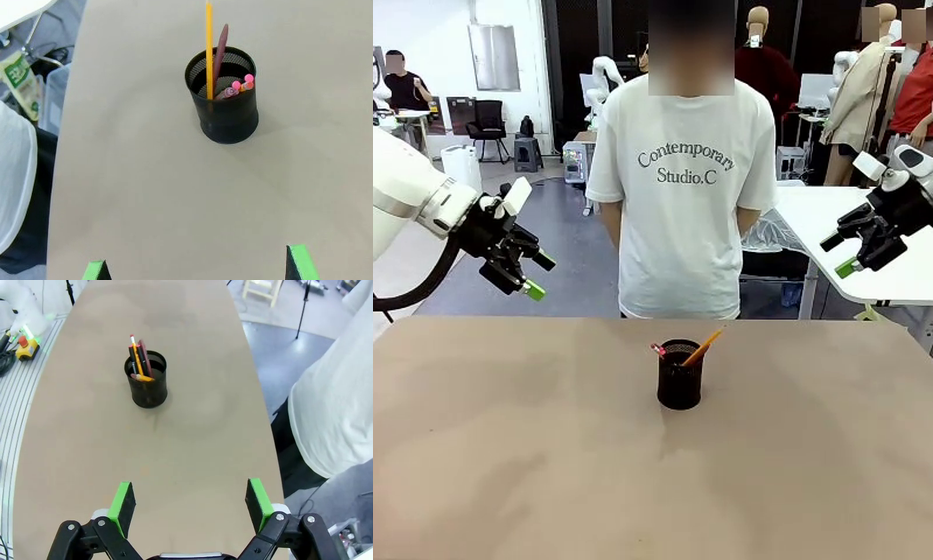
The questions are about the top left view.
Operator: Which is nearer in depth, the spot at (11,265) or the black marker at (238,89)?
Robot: The black marker at (238,89)
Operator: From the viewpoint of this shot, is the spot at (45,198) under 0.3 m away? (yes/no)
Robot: No
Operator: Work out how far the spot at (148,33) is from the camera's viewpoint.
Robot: 580 mm
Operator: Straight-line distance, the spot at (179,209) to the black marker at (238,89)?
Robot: 169 mm
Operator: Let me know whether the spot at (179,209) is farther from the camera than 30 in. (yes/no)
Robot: No
